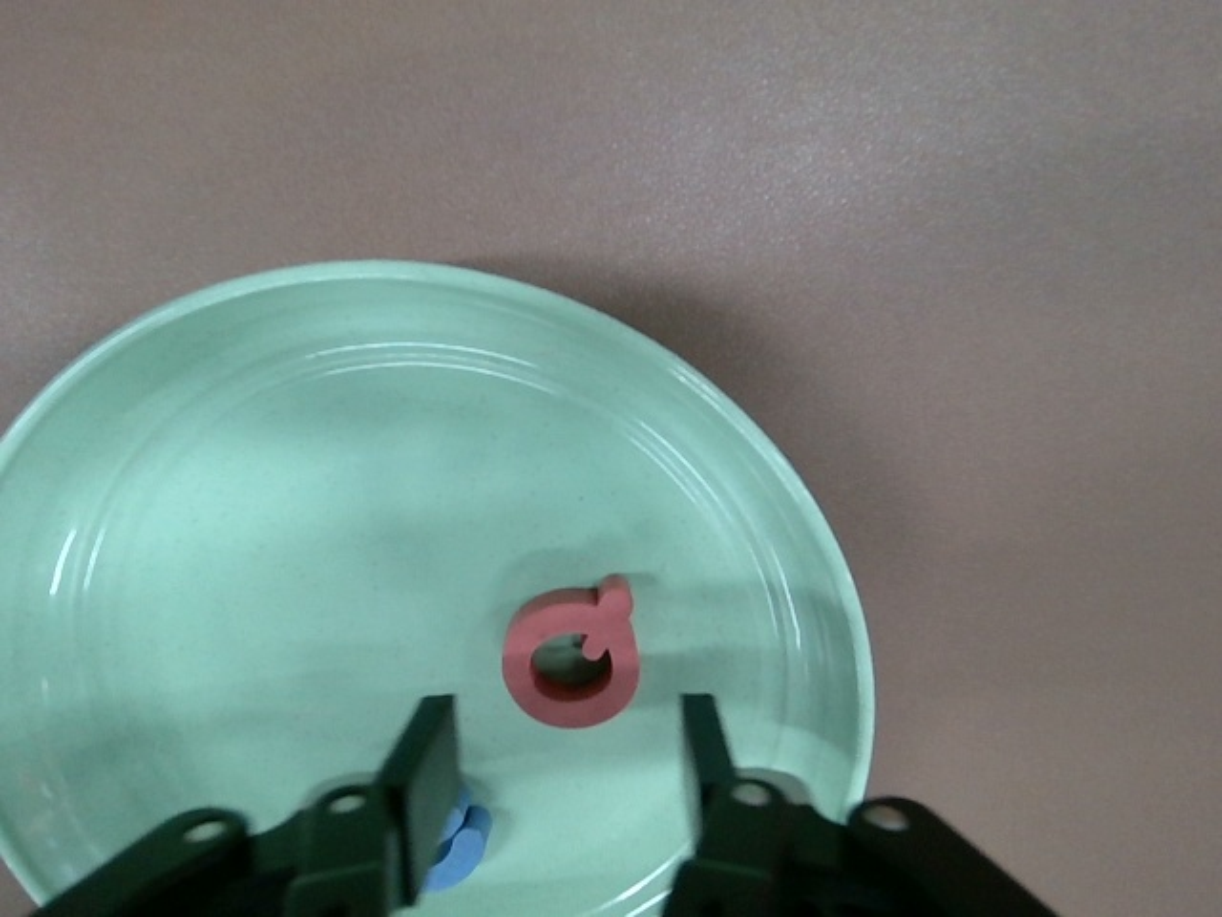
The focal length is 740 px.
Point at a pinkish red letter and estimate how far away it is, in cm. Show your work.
Location: (568, 658)
Edge pixels: (562, 588), (577, 727)
Size in pixels = √((577 - 562)² + (727 - 588)²) = 140 px
Actual size ≈ 3.3 cm
Distance from the camera = focal length · actual size / size in pixels = 740 · 3.3 / 140 = 17.4 cm
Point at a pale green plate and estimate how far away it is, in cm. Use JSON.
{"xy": [287, 495], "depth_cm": 16.5}
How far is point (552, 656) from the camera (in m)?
0.175
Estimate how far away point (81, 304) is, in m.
0.160
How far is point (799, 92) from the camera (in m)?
0.147
